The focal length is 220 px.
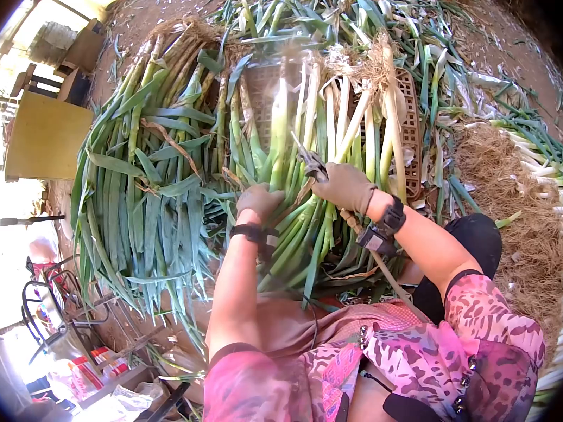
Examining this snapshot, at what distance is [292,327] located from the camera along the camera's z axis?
1.338 feet

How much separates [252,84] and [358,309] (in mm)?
700

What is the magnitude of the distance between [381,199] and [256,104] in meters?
0.464

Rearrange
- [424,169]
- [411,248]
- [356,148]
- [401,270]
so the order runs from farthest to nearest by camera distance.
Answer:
[424,169]
[401,270]
[356,148]
[411,248]

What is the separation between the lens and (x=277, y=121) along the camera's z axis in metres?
0.518

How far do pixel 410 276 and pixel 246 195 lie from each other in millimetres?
623

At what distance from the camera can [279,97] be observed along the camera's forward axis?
526 mm

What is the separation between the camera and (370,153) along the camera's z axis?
18.73 inches

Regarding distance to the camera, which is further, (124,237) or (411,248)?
(124,237)

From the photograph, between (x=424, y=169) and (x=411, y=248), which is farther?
(x=424, y=169)

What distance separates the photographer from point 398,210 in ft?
0.995

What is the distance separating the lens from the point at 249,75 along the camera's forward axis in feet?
1.921

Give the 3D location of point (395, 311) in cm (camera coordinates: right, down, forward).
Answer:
(26.5, 23.2, 41.3)

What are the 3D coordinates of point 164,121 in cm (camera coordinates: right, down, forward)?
(-30.7, -23.6, 47.7)

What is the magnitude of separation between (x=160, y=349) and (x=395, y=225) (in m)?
1.498

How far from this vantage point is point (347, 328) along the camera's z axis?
16.02 inches

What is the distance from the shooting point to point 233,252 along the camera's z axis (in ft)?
1.214

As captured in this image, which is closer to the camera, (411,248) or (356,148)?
(411,248)

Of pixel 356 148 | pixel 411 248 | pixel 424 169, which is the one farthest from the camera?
pixel 424 169

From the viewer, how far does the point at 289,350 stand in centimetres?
36.3

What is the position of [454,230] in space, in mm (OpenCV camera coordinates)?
(387, 43, 369)

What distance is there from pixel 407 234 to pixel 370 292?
534 mm

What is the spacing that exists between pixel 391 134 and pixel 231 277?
0.436 meters
